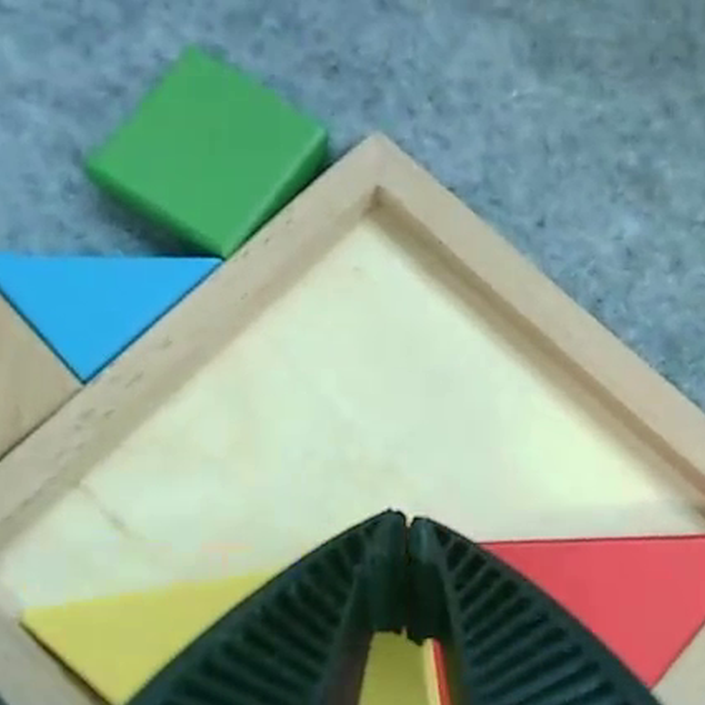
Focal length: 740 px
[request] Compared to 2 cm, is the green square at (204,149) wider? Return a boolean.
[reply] true
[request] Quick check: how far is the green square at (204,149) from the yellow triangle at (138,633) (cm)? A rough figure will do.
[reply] 9
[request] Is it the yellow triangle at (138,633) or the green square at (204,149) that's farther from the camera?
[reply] green square
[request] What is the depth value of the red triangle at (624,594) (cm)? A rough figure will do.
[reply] 13
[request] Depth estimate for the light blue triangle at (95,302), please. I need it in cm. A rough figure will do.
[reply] 14
